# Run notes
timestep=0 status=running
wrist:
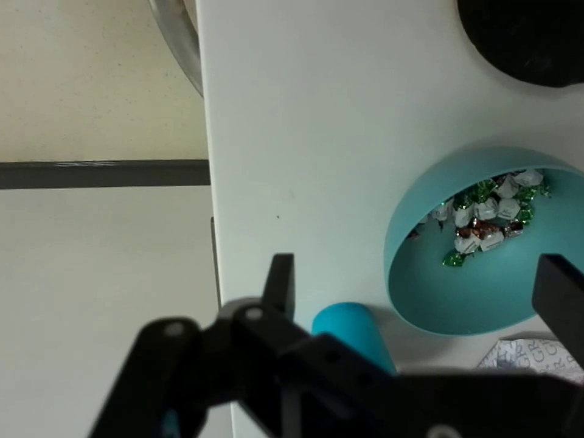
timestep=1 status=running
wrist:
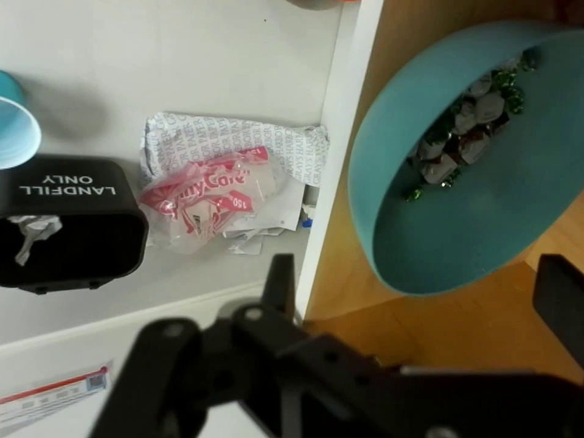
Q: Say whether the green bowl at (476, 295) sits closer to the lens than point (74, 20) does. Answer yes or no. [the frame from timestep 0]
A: Yes.
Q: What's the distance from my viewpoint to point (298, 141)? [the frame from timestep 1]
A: 818 mm.
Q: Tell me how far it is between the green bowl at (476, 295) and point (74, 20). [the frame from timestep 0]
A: 1140 mm.
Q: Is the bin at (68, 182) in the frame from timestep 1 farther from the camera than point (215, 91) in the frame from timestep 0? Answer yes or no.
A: Yes.
